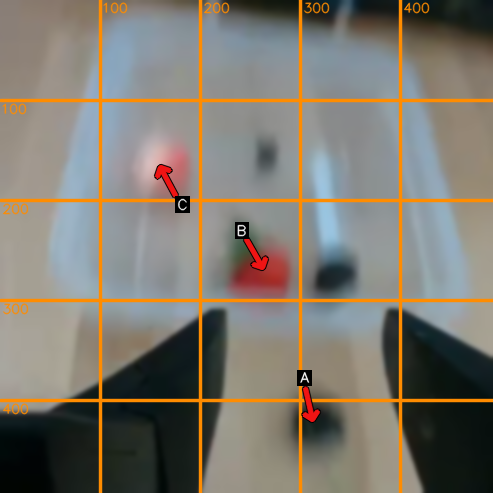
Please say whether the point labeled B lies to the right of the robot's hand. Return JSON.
{"result": false}
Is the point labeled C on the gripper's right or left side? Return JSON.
{"result": "left"}
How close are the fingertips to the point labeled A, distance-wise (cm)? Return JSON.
{"result_cm": 12.0}
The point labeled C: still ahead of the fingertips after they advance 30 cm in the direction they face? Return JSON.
{"result": false}
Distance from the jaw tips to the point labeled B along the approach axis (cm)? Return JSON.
{"result_cm": 10.8}
